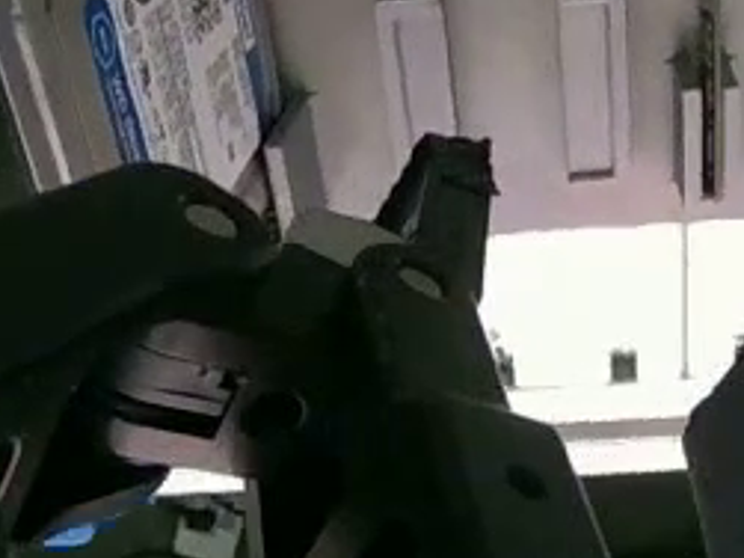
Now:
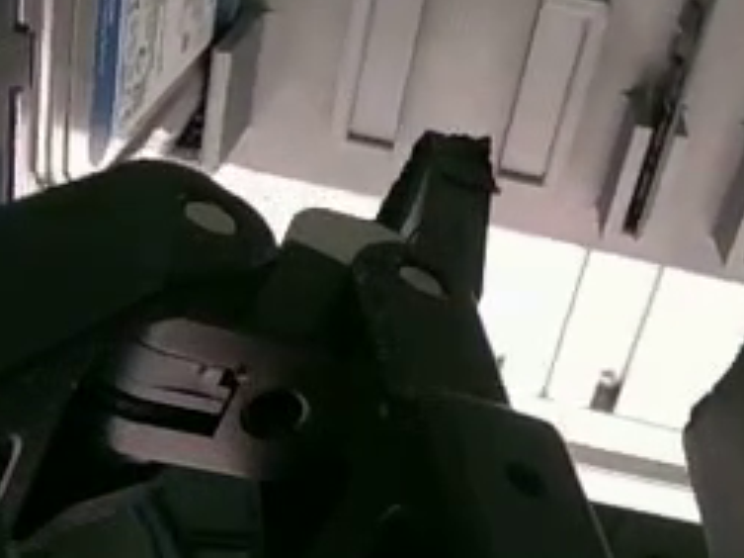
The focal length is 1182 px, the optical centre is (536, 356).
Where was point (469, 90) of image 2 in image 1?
[521, 107]
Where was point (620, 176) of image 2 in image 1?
[685, 145]
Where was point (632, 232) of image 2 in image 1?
[713, 196]
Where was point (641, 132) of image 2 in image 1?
[690, 95]
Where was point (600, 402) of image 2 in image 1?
hidden
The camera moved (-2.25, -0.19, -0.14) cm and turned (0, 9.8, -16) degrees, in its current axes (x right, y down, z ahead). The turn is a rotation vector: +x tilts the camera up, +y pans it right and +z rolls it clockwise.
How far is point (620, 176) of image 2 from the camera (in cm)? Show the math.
Same point in image 1: (685, 145)
Lens distortion: small
Without the rotation = (685, 145) rotated by (0, -9.8, 16) degrees = (536, 168)
Shift in x = 536 - 620 = -84 px
Pixels from centre = 536 - 536 = 0 px
Depth = (focal length · move right - pixels from centre · move ahead) / shift = (1182 · (-2.25) - 0 · (-0.14)) / (-84) = (-2659.5 - 0) / (-84) = -2659.5 / (-84) = 31.7 cm
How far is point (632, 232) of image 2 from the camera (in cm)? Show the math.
Same point in image 1: (713, 196)
Lens distortion: small
Without the rotation = (713, 196) rotated by (0, -9.8, 16) degrees = (549, 225)
Shift in x = 549 - 632 = -83 px
Pixels from centre = 549 - 536 = 13 px
Depth = (focal length · move right - pixels from centre · move ahead) / shift = (1182 · (-2.25) - 13 · (-0.14)) / (-83) = (-2659.5 - (-1.82)) / (-83) = -2657.68 / (-83) = 32.0 cm
